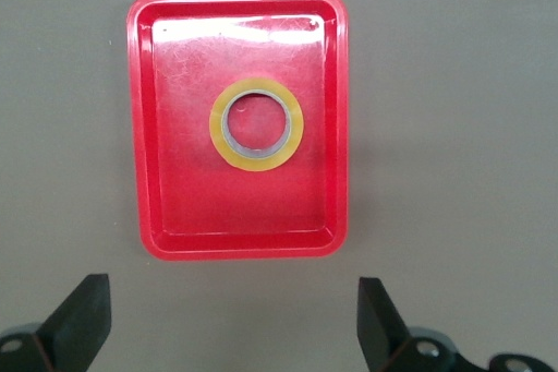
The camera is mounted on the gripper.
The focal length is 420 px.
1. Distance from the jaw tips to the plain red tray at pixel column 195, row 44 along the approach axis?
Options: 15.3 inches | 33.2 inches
15.3 inches
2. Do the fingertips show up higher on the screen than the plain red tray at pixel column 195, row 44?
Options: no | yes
no
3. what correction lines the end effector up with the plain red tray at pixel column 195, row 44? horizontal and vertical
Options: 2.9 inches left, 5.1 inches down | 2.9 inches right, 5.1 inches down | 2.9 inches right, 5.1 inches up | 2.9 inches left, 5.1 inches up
2.9 inches left, 5.1 inches up
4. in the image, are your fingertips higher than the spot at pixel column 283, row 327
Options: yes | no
yes
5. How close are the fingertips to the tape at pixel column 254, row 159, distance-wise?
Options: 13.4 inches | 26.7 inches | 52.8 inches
13.4 inches
